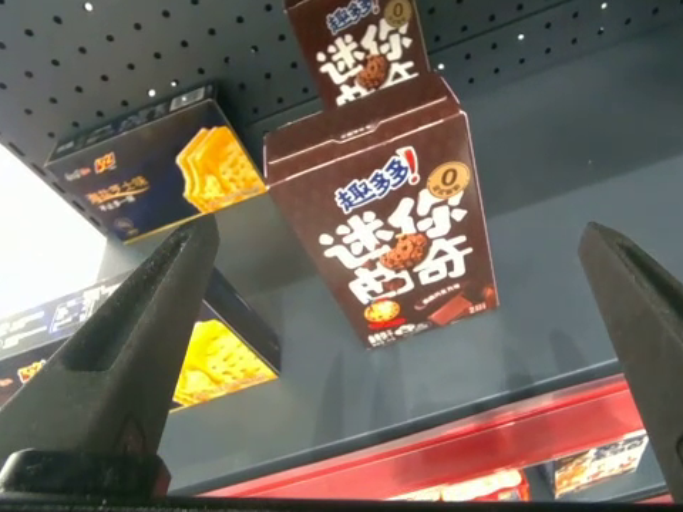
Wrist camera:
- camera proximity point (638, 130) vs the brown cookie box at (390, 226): The brown cookie box at (390, 226).
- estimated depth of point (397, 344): 30.9 centimetres.
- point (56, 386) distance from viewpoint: 7.7 centimetres.
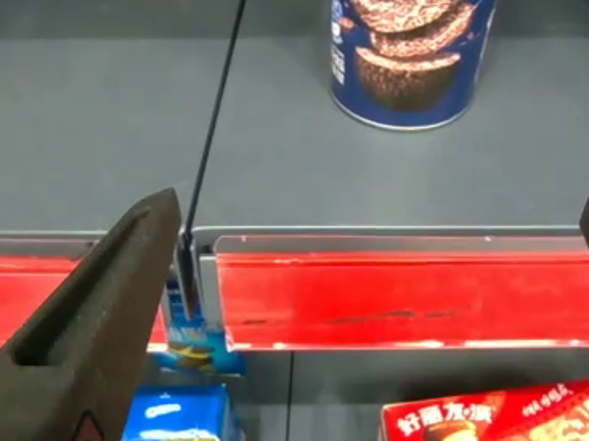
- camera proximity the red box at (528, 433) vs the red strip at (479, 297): The red strip.
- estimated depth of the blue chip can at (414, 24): 19.7 centimetres.
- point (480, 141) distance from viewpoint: 22.4 centimetres.
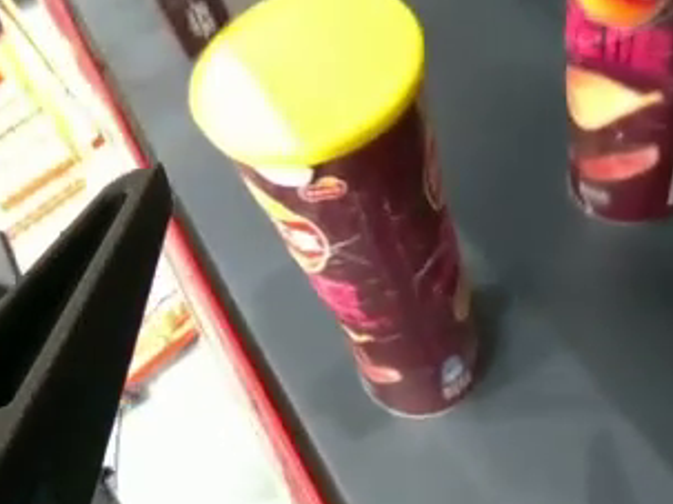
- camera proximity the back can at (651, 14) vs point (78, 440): Point (78, 440).
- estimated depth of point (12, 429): 7.8 centimetres.
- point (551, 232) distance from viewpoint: 40.7 centimetres.
